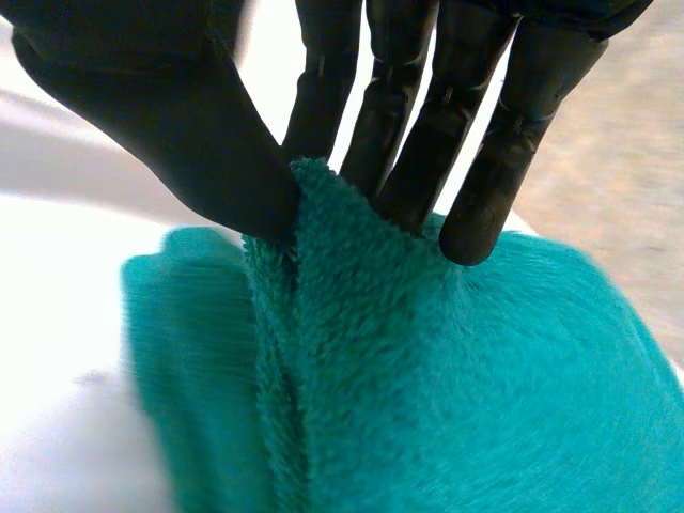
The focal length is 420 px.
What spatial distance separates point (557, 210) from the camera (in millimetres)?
707

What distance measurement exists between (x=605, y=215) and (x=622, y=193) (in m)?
0.04

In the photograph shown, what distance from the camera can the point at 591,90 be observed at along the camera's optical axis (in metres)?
0.69

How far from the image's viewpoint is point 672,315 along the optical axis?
55.8 cm

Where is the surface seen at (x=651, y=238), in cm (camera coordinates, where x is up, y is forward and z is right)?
(2.0, 59.3, 44.5)

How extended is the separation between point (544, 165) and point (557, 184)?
4.5 centimetres

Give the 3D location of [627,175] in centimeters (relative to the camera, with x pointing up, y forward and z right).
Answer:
(11.7, 63.0, 43.8)

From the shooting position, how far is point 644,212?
1.983ft

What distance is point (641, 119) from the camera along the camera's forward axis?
627 millimetres

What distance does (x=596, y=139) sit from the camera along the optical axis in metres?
0.68

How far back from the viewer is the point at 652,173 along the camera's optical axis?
60.5 centimetres

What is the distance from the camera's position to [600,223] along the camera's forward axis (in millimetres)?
650

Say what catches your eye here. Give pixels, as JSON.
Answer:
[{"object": "towel", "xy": [363, 353]}]
